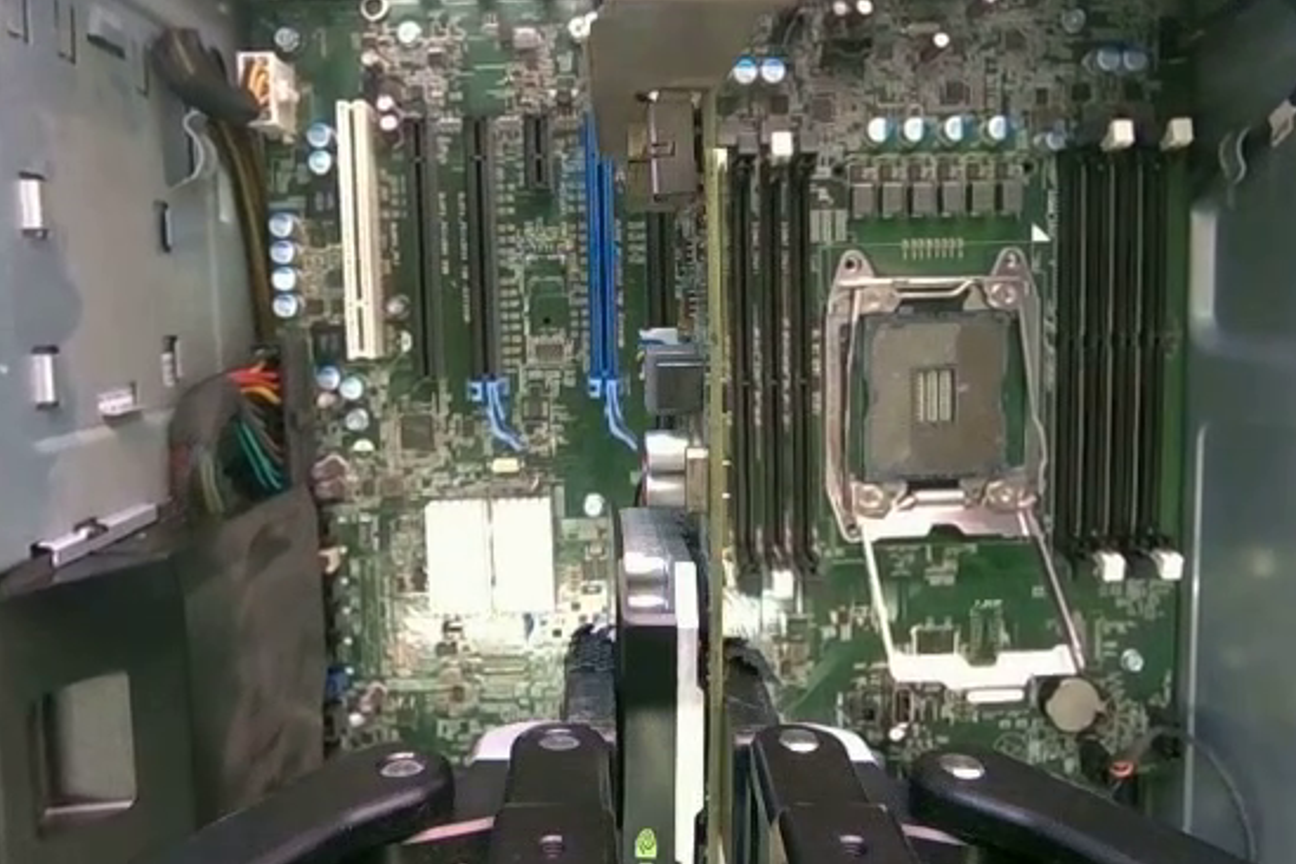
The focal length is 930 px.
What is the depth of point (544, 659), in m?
0.335
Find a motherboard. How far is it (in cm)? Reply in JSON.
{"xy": [945, 230], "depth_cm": 32.4}
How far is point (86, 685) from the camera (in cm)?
20.0
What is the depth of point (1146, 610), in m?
0.336
